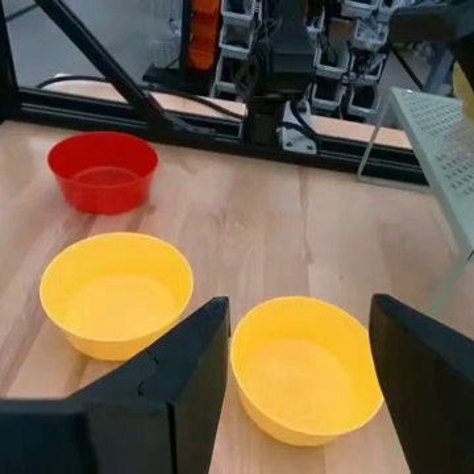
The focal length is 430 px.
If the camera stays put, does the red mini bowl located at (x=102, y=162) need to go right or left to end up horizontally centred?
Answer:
right
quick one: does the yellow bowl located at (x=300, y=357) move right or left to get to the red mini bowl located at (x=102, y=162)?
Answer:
left
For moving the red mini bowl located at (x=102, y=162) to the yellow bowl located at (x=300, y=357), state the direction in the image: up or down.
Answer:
down
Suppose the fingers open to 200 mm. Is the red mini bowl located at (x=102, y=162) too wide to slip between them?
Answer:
no
